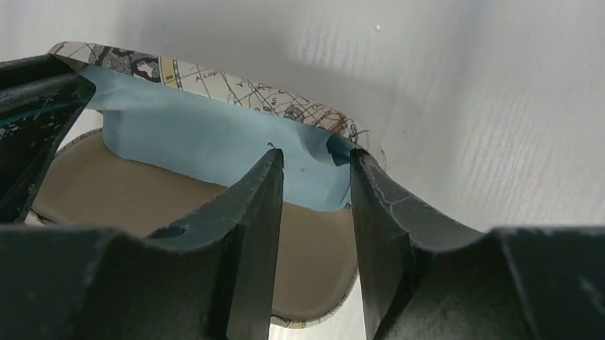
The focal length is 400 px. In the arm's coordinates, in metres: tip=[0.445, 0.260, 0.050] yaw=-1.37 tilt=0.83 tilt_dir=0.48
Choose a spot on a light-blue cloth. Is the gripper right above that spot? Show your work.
Light-blue cloth: pixel (207, 140)
Spot straight below the gripper: (322, 152)
Gap right in the image ~ -0.058 m
Gap up in the image ~ 0.001 m
Image right, in the arm's axes = (cos(yaw), sin(yaw)) = (cos(-1.37), sin(-1.37)) = (0.199, -0.980)
Image up, in the arm's axes = (-sin(yaw), cos(yaw)) = (0.980, 0.199)
Move = gap right * image right + gap up * image up = -0.058 * (0.199, -0.980) + 0.001 * (0.980, 0.199) = (-0.011, 0.057) m
Target = tip + move = (0.445, 0.260) + (-0.011, 0.057) = (0.434, 0.317) m
Length of the move = sqrt((-0.011)**2 + 0.057**2) = 0.058 m
Lined up (within 0.02 m)? 0.058 >= 0.02, so no
